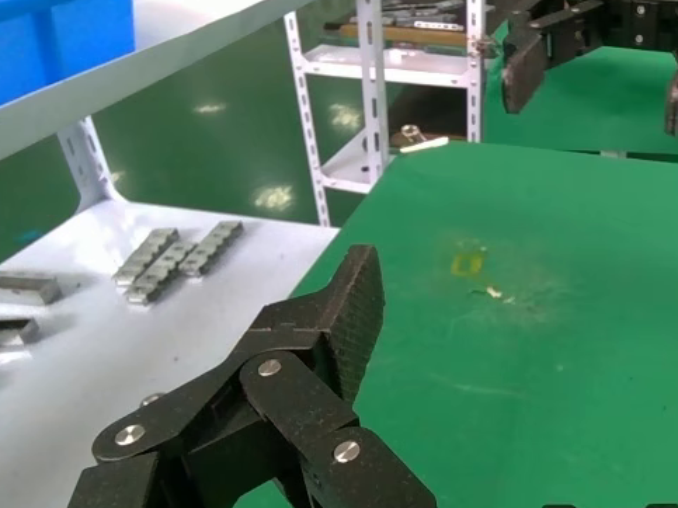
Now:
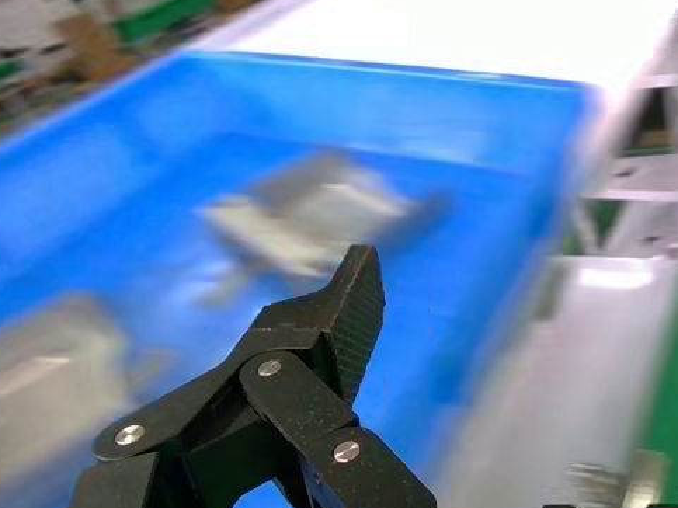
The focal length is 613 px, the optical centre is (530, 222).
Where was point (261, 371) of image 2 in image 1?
on the gripper
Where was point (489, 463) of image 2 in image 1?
[76, 416]
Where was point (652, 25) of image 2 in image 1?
out of view
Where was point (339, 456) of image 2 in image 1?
on the gripper
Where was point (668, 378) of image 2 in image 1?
hidden
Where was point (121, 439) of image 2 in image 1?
on the gripper
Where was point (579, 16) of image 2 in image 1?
out of view
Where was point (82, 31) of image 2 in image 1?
out of view
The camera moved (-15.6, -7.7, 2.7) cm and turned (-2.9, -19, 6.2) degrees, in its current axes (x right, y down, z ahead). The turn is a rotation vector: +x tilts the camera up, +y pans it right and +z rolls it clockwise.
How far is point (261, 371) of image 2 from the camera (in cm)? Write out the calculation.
Match in image 1: it moves with the camera, so can't triangulate
Depth ≈ 10.5 cm
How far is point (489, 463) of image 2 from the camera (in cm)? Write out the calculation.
Match in image 1: (76, 416)
Lens distortion: too large to triangulate
Depth ≈ 66.7 cm
